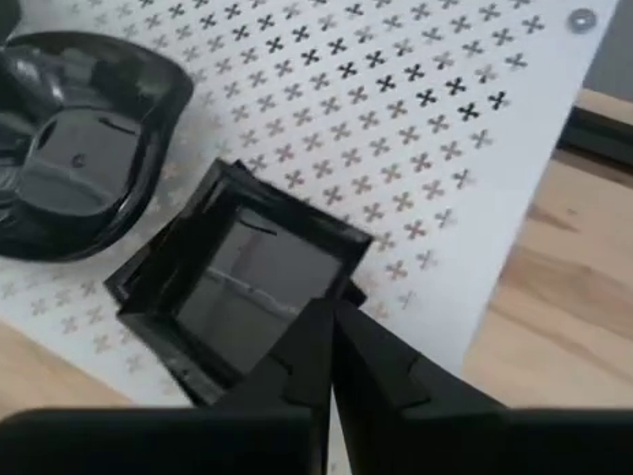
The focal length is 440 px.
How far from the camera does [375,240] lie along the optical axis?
16.0 cm

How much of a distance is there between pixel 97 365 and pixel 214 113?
0.353 feet

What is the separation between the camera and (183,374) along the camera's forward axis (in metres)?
0.132

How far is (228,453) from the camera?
0.118ft

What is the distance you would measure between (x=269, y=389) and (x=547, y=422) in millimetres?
37

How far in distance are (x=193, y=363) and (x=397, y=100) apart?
118 millimetres

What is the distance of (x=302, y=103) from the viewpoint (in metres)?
0.173

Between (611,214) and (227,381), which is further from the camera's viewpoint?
(611,214)

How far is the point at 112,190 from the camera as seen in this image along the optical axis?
5.88 inches

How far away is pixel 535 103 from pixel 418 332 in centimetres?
9.1

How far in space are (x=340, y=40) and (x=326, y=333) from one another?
0.132 meters

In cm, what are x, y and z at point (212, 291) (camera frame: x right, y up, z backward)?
(-3.4, -1.8, -14.3)

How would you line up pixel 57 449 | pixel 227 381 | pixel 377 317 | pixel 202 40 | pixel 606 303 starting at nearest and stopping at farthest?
pixel 57 449 < pixel 227 381 < pixel 377 317 < pixel 202 40 < pixel 606 303

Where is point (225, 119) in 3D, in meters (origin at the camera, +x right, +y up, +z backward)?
(-0.036, 0.047, -0.175)

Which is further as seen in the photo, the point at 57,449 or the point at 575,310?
the point at 575,310

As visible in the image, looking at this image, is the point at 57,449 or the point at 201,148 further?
the point at 201,148

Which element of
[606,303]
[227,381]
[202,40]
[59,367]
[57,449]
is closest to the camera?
[57,449]

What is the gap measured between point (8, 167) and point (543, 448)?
19.0 cm

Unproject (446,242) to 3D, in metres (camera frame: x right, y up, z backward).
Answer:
(0.045, -0.002, -0.157)

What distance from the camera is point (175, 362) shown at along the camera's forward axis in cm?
13.4

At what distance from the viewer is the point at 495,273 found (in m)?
0.153

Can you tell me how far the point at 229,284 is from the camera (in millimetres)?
142

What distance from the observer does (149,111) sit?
0.150 meters
